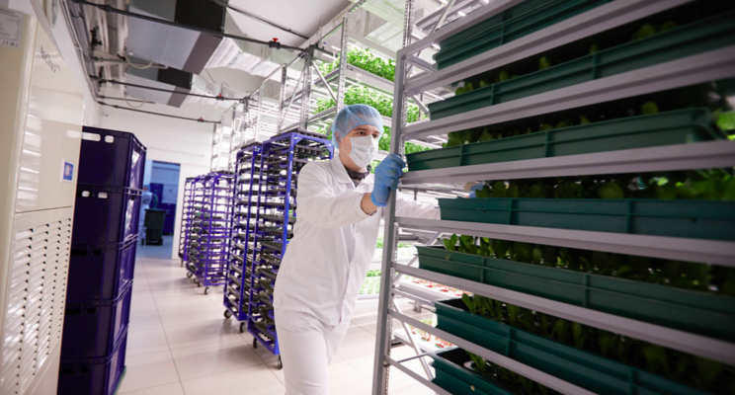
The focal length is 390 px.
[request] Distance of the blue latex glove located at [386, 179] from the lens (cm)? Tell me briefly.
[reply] Approximately 122.4 cm.
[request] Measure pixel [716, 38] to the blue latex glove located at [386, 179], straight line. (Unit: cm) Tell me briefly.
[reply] approx 81.0 cm
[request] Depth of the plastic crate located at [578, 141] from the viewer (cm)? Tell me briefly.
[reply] Its depth is about 85.2 cm.
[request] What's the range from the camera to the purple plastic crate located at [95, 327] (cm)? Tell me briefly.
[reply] Roughly 201.9 cm from the viewpoint.
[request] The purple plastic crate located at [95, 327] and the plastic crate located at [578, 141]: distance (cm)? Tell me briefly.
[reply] My estimate is 236.1 cm.
